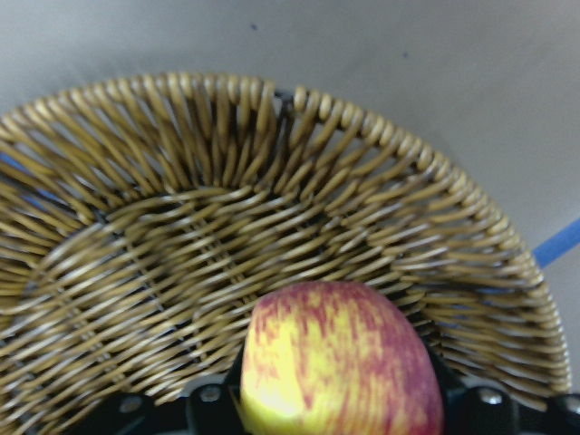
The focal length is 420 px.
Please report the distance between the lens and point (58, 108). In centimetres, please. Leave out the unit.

14.1

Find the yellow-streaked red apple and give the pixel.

(335, 362)

